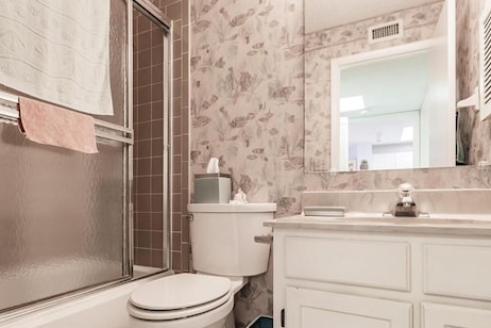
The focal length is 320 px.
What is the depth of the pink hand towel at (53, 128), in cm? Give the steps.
Edge pixels: (19, 116), (96, 138)
Real size ≈ 31.6 cm
Apparent size = √((96 − 19)² + (138 − 116)²) = 80 px
Distance from the camera = focal length × real size / apparent size = 320 × 31.6 / 80 = 126.4 cm
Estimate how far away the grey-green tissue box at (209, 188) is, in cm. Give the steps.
Edge pixels: (192, 187), (232, 187)
Real size ≈ 20.4 cm
Apparent size = 232 − 192 = 40 px
Distance from the camera = focal length × real size / apparent size = 320 × 20.4 / 40 = 163.2 cm
